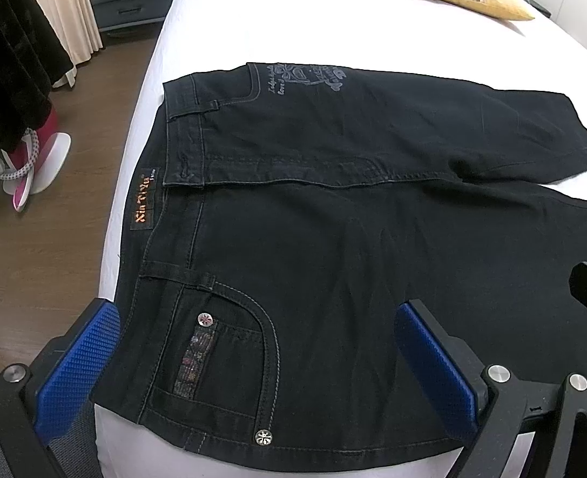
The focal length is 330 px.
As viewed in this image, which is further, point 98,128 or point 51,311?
point 98,128

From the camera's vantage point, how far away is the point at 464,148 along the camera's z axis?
13.05 inches

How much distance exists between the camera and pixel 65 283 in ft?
2.795

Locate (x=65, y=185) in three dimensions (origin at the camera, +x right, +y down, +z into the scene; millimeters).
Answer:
(-837, -186, 1026)

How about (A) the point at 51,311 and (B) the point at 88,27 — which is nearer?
(A) the point at 51,311

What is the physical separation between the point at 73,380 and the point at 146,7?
182.5cm

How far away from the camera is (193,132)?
0.305m

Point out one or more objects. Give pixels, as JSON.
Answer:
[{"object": "white bed", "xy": [267, 20]}, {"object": "waist pocket", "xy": [230, 344]}]

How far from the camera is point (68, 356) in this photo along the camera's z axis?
73 millimetres

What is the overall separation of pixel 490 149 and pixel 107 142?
1.291m

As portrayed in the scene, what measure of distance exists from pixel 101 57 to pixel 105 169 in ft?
3.086

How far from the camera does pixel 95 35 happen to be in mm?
1302

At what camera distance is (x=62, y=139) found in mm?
1080

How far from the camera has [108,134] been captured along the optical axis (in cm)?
117.3

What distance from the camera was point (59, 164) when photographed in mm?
1053

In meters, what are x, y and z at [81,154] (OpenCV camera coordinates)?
(-0.828, -0.321, 1.108)

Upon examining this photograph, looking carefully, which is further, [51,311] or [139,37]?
[139,37]

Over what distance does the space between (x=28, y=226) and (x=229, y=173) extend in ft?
3.548
